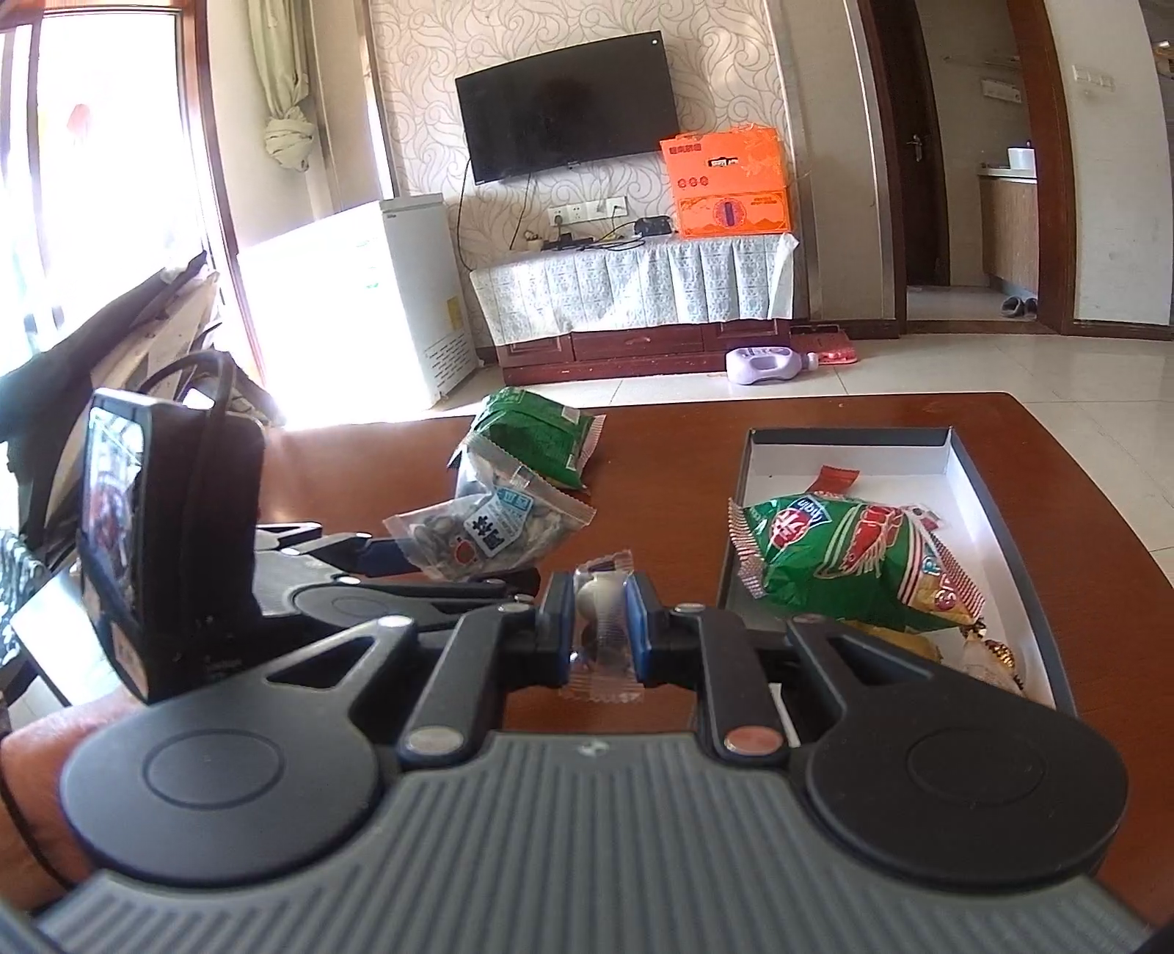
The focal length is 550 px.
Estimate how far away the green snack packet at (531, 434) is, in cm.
51.8
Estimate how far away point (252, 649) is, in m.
0.12
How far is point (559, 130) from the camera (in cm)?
210.7
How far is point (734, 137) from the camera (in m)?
1.62
